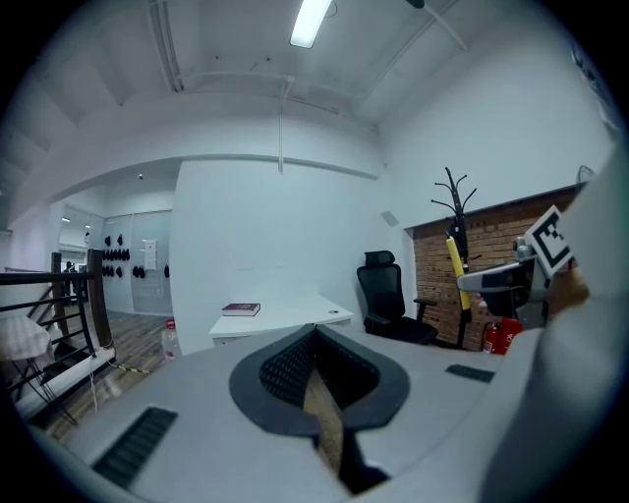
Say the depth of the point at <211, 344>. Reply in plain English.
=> Roughly 1.073 m from the viewpoint.
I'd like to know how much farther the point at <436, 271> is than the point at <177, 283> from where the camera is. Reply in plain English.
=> By about 0.419 m.
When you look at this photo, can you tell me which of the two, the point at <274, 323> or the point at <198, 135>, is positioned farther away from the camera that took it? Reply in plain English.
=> The point at <198, 135> lies farther out.
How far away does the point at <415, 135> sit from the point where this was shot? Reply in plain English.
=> 1.382 m or so.
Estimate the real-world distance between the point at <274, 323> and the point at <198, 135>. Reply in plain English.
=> 1.994 m or so.
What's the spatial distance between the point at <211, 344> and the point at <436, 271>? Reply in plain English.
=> Somewhere around 2.491 m.
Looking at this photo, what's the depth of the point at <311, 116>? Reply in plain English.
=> 1.567 m, roughly.
